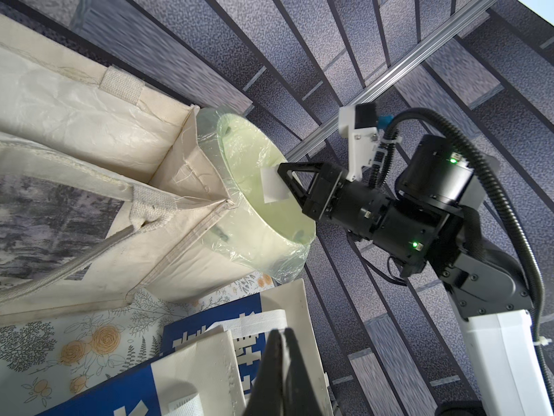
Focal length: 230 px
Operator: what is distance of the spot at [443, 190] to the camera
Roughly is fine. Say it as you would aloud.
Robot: twenty-two centimetres
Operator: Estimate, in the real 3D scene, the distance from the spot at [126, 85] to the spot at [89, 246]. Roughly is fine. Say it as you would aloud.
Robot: eighteen centimetres
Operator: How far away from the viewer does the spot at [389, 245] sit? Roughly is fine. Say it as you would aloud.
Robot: twenty-five centimetres
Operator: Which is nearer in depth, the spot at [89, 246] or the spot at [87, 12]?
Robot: the spot at [89, 246]
